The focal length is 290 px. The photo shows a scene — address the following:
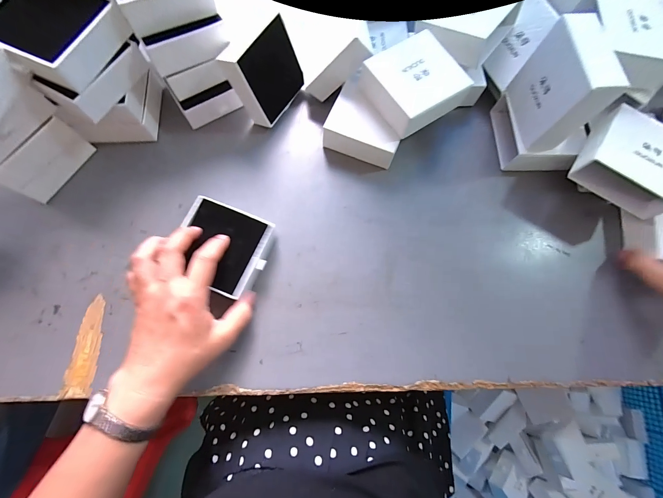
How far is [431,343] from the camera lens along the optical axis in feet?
1.071

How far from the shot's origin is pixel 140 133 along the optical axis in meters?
0.357

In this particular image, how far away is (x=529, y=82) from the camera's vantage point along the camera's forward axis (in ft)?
1.086

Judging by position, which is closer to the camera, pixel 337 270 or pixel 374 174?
pixel 337 270

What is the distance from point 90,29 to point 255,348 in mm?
337

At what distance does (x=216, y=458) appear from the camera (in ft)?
1.083

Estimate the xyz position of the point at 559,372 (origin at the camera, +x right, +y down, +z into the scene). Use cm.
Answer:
(25.8, 14.0, 33.0)

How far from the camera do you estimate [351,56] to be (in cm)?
34.0

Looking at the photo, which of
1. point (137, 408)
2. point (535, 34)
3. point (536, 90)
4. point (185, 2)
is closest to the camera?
point (137, 408)

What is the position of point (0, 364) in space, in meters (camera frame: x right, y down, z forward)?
(-0.344, 0.120, 0.303)

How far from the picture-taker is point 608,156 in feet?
1.004

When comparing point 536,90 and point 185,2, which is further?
point 536,90

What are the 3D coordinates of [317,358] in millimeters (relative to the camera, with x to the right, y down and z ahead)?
(-15, 118, 313)

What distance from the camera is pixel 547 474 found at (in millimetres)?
712

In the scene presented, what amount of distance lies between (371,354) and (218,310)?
6.57 inches

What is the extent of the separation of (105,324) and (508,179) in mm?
506

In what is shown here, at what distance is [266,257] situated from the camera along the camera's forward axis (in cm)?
33.5

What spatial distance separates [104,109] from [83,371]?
27.6 centimetres

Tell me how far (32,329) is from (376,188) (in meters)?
0.413

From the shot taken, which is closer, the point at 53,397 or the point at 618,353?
the point at 53,397

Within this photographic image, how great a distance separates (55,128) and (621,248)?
0.665 metres

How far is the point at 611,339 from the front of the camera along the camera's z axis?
34.2 cm

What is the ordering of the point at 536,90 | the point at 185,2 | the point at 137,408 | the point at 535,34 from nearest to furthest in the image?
the point at 137,408 → the point at 185,2 → the point at 536,90 → the point at 535,34
